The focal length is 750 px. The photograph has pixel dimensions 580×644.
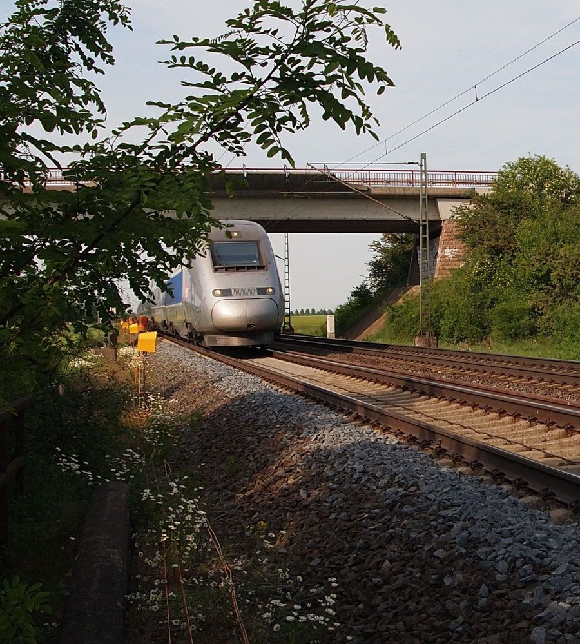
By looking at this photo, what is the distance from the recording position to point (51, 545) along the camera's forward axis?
17.9 ft

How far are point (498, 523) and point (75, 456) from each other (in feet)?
14.8

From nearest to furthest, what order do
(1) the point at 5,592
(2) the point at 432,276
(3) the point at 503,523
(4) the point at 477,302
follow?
(1) the point at 5,592, (3) the point at 503,523, (4) the point at 477,302, (2) the point at 432,276

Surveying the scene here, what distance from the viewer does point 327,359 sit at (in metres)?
18.8

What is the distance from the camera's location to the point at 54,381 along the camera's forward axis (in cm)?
832

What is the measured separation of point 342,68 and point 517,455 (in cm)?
432

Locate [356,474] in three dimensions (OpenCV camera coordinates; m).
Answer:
(0.56, 1.28, 6.30)

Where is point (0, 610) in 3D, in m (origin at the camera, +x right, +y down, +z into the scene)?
(-0.98, 0.98, 2.54)

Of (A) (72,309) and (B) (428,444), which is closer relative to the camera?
(A) (72,309)

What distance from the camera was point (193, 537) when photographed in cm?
571

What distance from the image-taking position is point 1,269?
2.74m

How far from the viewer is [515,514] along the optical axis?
4.91 metres

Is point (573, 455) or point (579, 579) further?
point (573, 455)

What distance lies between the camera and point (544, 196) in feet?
114

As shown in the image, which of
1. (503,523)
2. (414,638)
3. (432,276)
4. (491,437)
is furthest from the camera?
(432,276)

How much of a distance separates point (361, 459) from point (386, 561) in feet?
7.07

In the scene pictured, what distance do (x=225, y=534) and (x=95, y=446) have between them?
8.47 ft

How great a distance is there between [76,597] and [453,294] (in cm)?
2869

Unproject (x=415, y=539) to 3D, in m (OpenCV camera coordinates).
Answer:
(0.79, 1.38, 4.75)

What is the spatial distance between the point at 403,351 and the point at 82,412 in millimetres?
13568

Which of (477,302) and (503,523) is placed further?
(477,302)

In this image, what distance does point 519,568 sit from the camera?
402 cm

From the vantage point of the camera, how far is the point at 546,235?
28.0 meters
